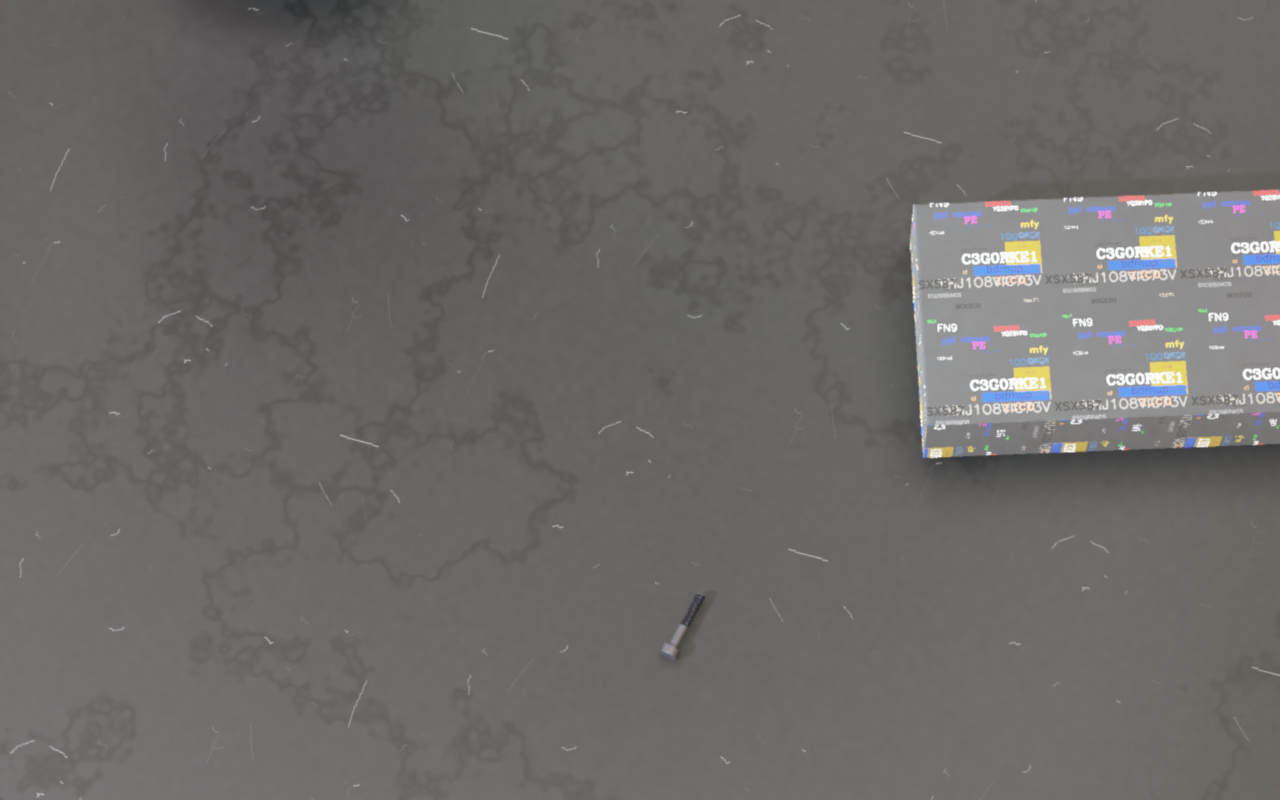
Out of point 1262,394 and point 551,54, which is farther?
point 551,54

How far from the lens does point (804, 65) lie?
1.45 metres

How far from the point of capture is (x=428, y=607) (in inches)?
54.29

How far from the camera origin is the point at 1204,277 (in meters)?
1.37

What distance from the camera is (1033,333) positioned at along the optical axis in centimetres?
136.7

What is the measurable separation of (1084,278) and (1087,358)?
0.106 feet

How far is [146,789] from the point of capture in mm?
1358

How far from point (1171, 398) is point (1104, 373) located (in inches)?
1.05

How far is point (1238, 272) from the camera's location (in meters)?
1.37

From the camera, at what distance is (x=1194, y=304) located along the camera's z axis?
4.491ft

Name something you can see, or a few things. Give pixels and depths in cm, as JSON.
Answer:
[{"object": "bolt", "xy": [682, 629], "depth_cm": 136.7}]

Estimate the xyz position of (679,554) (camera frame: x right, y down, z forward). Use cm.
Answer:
(1.5, 5.9, 138.3)

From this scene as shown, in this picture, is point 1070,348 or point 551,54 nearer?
point 1070,348

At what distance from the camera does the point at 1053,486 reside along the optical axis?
1.39 metres

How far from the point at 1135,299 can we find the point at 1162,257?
2.0 centimetres

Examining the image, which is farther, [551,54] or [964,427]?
[551,54]

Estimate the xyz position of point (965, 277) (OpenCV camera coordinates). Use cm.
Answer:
(12.4, -4.7, 137.5)

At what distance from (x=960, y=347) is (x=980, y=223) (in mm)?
51
